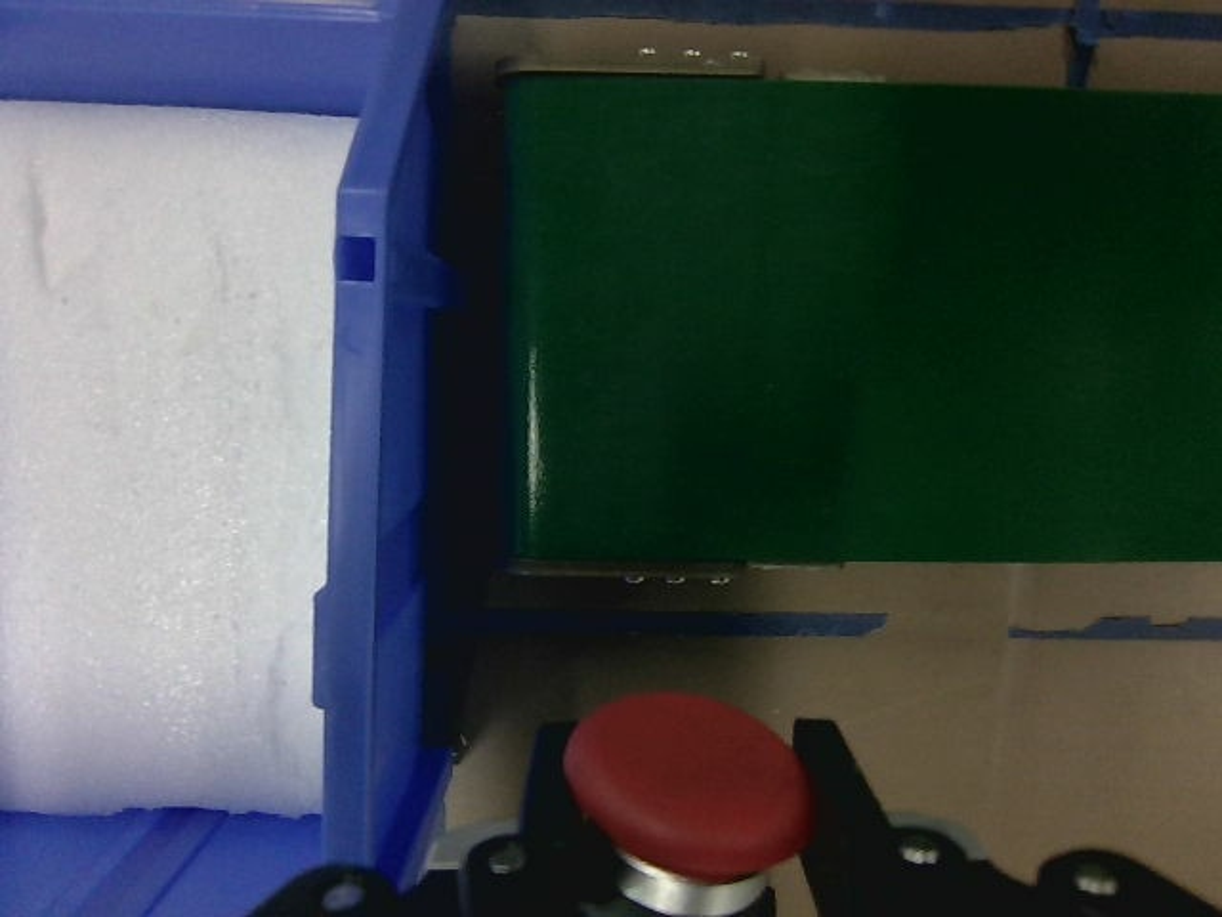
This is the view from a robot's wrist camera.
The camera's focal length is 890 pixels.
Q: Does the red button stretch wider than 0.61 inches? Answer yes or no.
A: Yes
